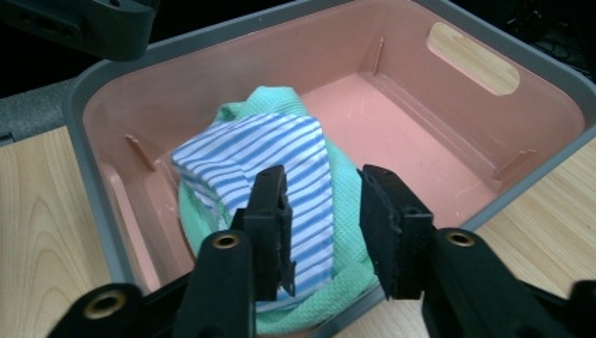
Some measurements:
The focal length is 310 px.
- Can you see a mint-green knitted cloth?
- Yes.
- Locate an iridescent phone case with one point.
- Iridescent phone case not visible.
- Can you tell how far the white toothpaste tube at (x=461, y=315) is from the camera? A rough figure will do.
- Not in view.
